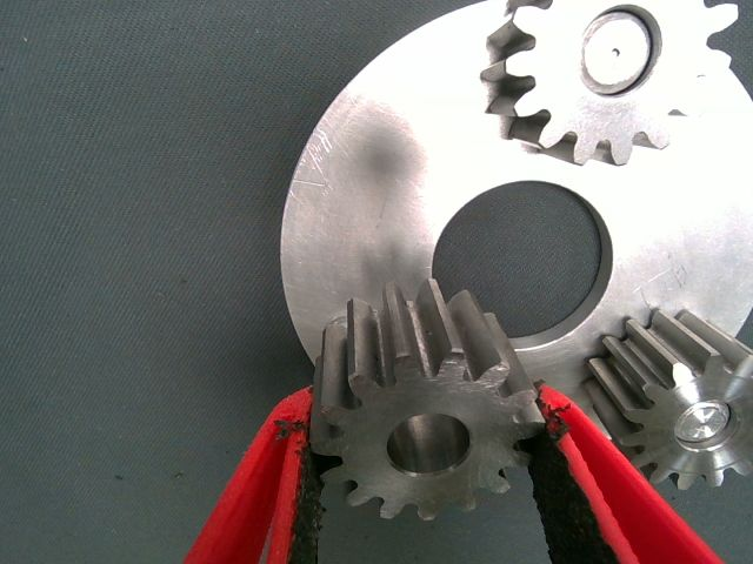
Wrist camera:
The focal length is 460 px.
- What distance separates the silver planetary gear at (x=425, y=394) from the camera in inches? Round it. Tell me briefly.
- That's 3 in.
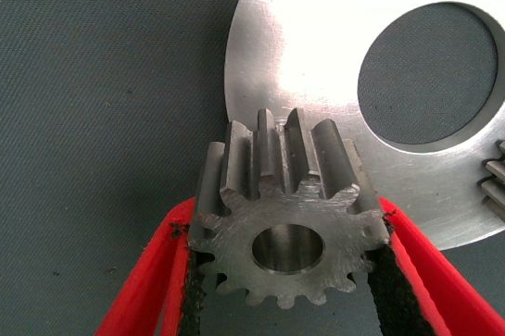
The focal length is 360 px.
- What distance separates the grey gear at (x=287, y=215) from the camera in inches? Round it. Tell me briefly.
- That's 3 in.
